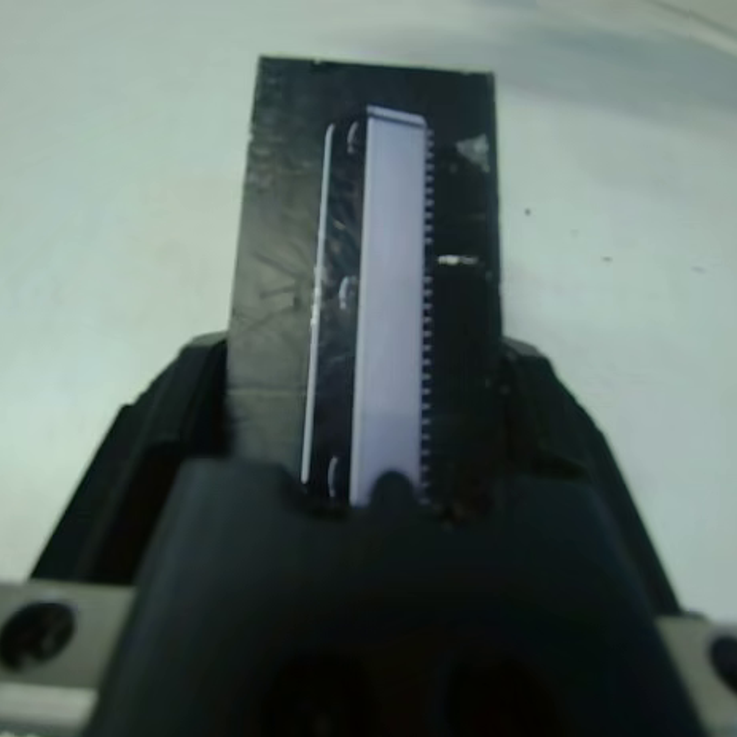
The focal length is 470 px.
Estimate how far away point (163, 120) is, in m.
0.144
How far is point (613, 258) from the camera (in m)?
0.162
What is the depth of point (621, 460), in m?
0.132
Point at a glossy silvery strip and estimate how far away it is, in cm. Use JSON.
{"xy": [392, 301], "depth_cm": 9.6}
